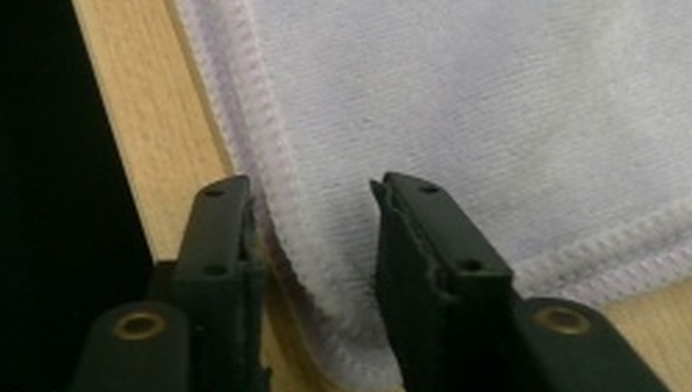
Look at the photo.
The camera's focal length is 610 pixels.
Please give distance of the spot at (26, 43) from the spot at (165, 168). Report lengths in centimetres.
approximately 12.5 centimetres
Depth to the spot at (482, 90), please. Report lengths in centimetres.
approximately 12.6 centimetres
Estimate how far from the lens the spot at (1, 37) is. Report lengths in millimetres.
approximately 201 millimetres
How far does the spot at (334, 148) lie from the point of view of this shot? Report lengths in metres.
approximately 0.116 metres
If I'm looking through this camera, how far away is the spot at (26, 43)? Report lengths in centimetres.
approximately 20.1 centimetres
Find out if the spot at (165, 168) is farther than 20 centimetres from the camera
no
